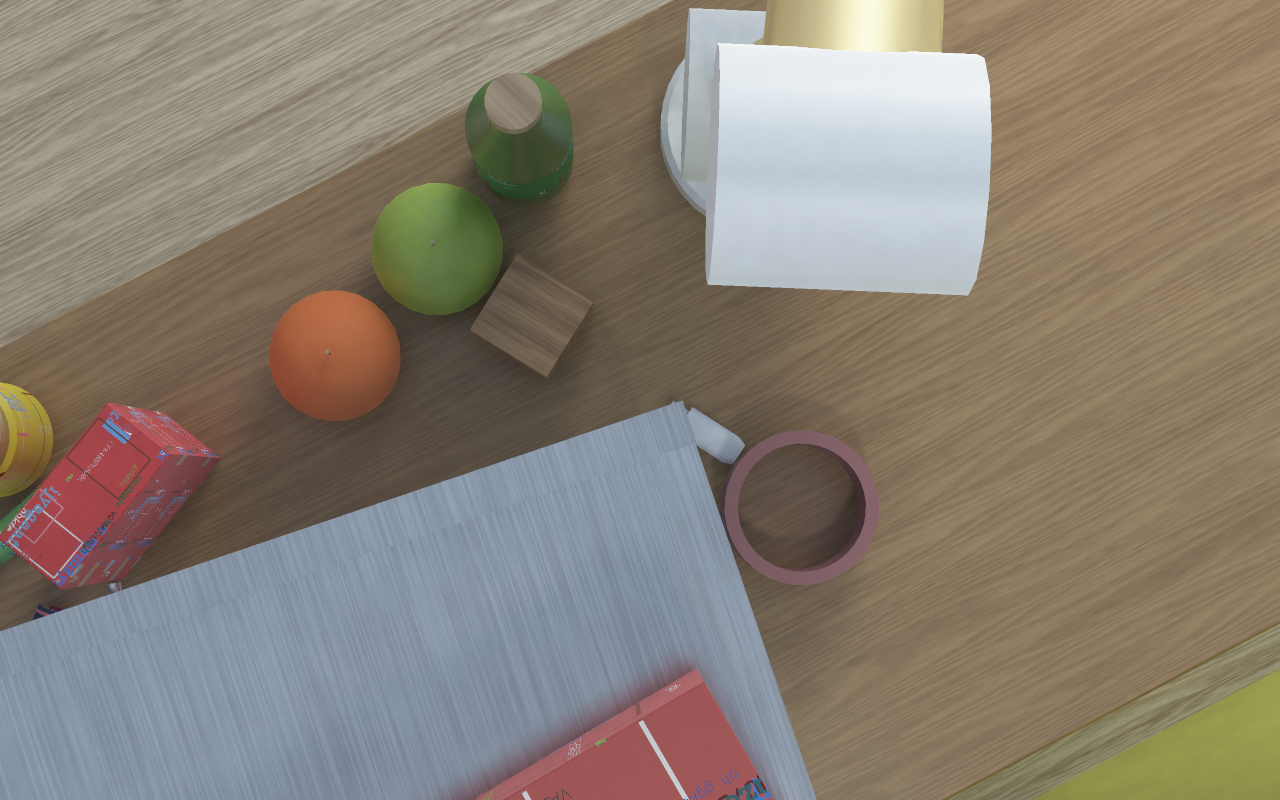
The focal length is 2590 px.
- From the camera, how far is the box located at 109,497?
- 1.4 metres
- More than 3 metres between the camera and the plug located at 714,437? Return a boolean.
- False
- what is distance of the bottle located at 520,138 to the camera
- 1.4 metres
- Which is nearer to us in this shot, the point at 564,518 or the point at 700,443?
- The point at 564,518
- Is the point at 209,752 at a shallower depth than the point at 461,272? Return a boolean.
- True
